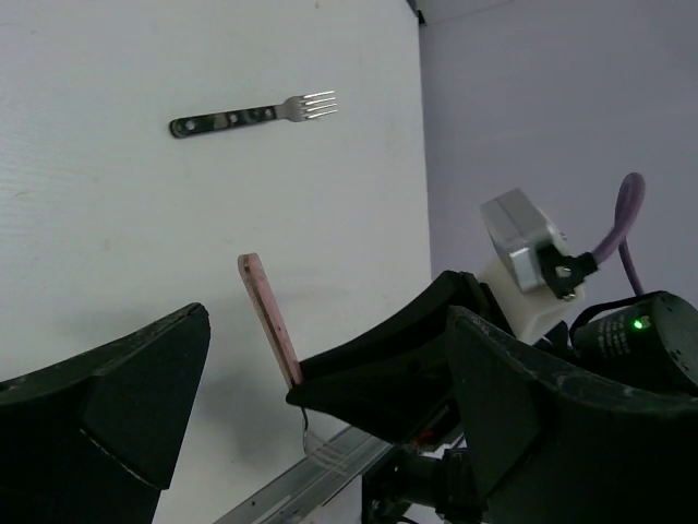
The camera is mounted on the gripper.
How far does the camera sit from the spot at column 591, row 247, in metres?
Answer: That's 0.742 m.
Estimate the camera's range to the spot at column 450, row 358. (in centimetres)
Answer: About 14.2 cm.
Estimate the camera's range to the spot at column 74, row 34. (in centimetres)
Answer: I'd estimate 23.7 cm.
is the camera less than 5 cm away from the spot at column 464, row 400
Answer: no
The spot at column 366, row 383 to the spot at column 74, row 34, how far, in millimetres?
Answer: 258 mm or so.
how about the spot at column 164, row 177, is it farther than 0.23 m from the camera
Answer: yes
